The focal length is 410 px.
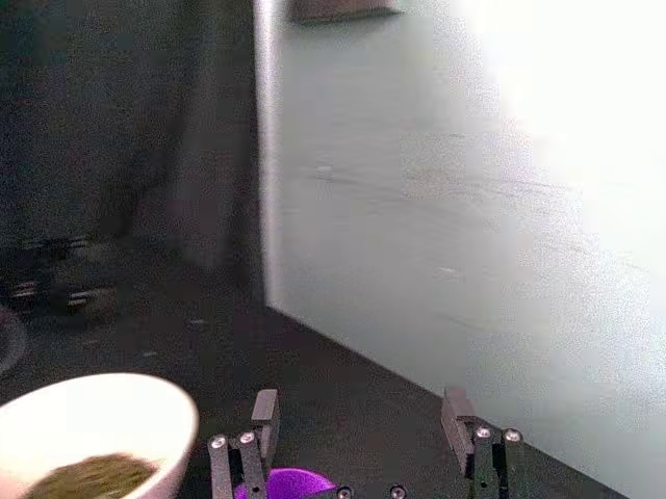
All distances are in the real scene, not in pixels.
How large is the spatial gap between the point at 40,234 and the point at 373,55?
2.382ft

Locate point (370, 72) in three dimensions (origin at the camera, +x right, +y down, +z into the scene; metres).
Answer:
(0.075, -0.344, 0.788)

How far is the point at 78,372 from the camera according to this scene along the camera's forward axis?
436 mm

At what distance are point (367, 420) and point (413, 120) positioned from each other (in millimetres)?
538

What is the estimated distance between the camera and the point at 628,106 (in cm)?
53.3

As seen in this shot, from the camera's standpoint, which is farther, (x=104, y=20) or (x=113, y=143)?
(x=113, y=143)

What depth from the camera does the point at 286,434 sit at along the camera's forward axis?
393mm

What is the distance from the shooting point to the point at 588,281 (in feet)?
1.964

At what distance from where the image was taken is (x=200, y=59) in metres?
0.885

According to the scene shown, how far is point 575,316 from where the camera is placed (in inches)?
24.33

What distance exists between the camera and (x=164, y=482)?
0.231 m

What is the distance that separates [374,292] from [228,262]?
369 mm

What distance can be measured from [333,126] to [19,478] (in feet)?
2.504

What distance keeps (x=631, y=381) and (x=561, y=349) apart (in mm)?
95

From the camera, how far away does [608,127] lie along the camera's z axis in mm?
551

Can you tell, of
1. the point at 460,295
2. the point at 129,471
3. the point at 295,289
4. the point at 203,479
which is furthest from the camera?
the point at 295,289

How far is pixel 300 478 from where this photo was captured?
8.98 inches

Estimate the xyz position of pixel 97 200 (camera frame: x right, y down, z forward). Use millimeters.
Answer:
(-483, -103, 836)

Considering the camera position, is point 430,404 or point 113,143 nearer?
point 430,404

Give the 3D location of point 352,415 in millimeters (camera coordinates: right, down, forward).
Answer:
(20, 169, 417)

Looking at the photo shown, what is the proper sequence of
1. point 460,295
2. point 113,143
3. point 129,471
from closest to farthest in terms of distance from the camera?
point 129,471
point 460,295
point 113,143

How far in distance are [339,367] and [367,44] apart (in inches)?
24.33
